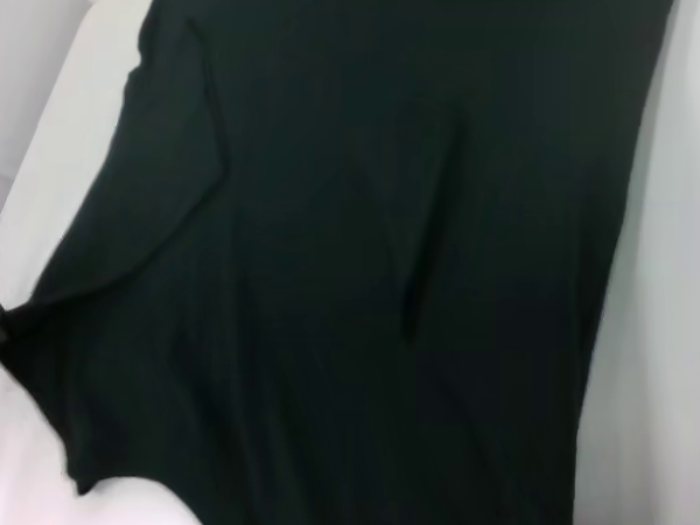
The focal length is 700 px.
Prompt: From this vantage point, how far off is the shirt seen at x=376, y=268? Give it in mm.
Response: about 342 millimetres

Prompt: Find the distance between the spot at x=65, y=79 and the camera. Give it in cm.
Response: about 76.6 centimetres

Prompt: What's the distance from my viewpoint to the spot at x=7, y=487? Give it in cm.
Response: about 50.2 centimetres

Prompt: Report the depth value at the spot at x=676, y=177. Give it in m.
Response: about 0.277 metres

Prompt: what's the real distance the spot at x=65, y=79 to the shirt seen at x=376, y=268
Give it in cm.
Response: about 56.7 centimetres

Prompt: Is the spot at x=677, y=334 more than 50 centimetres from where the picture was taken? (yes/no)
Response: no

